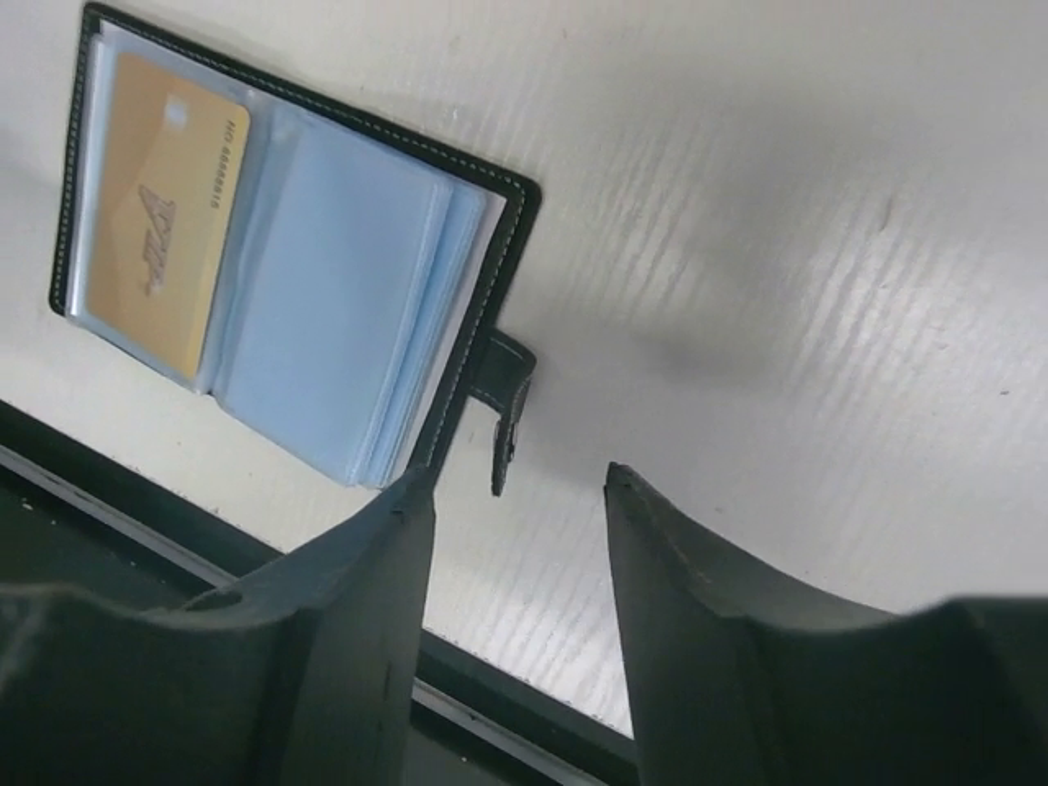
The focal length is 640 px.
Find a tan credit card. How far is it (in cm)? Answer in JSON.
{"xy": [176, 138], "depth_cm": 18.6}
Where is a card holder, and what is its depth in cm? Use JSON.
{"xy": [321, 269], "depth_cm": 18.0}
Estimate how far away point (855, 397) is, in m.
0.154
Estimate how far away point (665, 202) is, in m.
0.157
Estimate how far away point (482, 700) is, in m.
0.214
